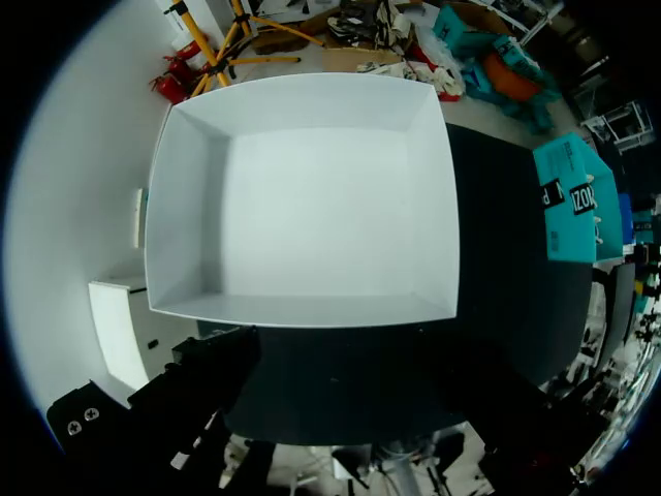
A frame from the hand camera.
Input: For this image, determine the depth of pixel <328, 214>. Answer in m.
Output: 0.343 metres.
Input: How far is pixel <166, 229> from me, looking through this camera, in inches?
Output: 9.7 inches from the camera.
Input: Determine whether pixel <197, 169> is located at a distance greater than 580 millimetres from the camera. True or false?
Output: false
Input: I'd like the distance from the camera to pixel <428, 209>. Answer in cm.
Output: I'd estimate 27.8 centimetres.
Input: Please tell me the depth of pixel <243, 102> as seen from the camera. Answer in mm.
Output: About 244 millimetres.
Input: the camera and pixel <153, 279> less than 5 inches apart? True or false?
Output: false
